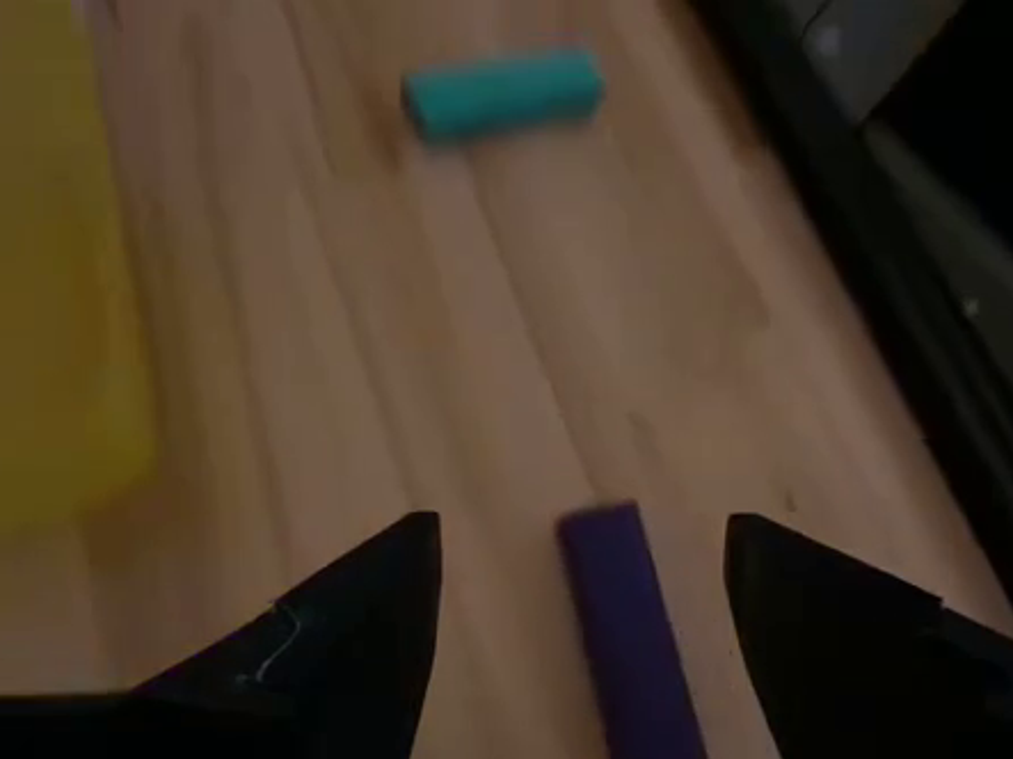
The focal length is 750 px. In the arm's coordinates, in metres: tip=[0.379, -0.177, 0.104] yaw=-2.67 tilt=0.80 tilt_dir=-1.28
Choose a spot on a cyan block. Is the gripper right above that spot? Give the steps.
Cyan block: pixel (501, 92)
Spot straight below the gripper: (479, 643)
Offset right in the image ≈ 0.002 m
Offset up in the image ≈ 0.197 m
Image right, in the arm's axes = (cos(yaw), sin(yaw)) = (cos(-2.67), sin(-2.67)) = (-0.891, -0.454)
Image up, in the arm's axes = (-sin(yaw), cos(yaw)) = (0.454, -0.891)
Move = offset right × image right + offset up × image up = 0.002 × (-0.891, -0.454) + 0.197 × (0.454, -0.891) = (0.088, -0.176) m
New position = tip + move = (0.379, -0.177) + (0.088, -0.176) = (0.467, -0.353) m
Distance to move = √(0.088² + (-0.176)²) = 0.197 m
Lined up (within 0.02 m)? 0.197 ≥ 0.02, so no
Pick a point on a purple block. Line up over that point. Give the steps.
Purple block: pixel (629, 645)
Spot straight below the gripper: (479, 643)
Offset right in the image ≈ 0.041 m
Offset up in the image ≈ -0.001 m
Image right, in the arm's axes = (cos(yaw), sin(yaw)) = (cos(-2.67), sin(-2.67)) = (-0.891, -0.454)
Image up, in the arm's axes = (-sin(yaw), cos(yaw)) = (0.454, -0.891)
Move = offset right × image right + offset up × image up = 0.041 × (-0.891, -0.454) + (-0.001) × (0.454, -0.891) = (-0.037, -0.018) m
New position = tip + move = (0.379, -0.177) + (-0.037, -0.018) = (0.342, -0.195) m
Distance to move = √((-0.037)² + (-0.018)²) = 0.041 m
Lined up to begin with (within 0.02 m)? 0.041 ≥ 0.02, so no
